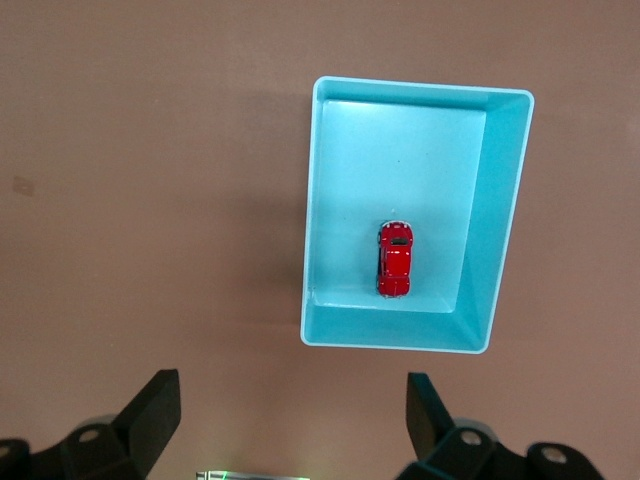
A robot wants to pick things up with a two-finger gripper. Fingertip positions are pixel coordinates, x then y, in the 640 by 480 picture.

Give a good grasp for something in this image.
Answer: [[371, 258], [413, 259]]

